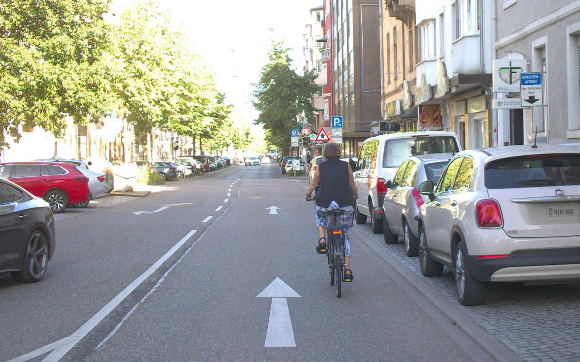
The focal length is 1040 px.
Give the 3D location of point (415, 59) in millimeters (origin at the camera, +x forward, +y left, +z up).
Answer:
(47479, -5832, 5371)

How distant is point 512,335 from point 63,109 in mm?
31229

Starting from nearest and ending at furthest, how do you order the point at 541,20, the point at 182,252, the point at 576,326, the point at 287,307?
the point at 576,326
the point at 287,307
the point at 182,252
the point at 541,20

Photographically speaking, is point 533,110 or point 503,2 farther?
point 503,2

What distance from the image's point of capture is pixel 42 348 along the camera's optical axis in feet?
27.2

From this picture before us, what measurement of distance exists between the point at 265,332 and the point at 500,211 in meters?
2.60

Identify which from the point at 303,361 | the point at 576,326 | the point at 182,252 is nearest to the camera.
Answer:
the point at 303,361

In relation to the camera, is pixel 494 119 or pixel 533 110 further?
pixel 494 119

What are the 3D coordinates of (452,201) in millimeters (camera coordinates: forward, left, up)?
(11472, -1816, -260)

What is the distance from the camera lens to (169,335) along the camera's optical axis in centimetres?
888

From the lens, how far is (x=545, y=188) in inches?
389

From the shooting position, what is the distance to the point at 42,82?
1438 inches

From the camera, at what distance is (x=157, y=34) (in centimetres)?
6348

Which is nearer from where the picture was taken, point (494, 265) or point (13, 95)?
point (494, 265)

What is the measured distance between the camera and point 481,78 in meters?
28.9

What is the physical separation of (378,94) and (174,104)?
14959mm

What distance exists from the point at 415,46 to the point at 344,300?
37.4 metres

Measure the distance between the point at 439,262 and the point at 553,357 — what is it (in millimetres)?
4942

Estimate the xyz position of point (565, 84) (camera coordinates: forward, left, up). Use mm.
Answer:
(22463, -6013, 1995)

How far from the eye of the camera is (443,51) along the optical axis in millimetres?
38095

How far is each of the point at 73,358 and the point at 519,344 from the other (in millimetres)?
3494

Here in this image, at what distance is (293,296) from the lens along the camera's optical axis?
1122 cm

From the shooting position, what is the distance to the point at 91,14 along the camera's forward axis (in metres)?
38.9
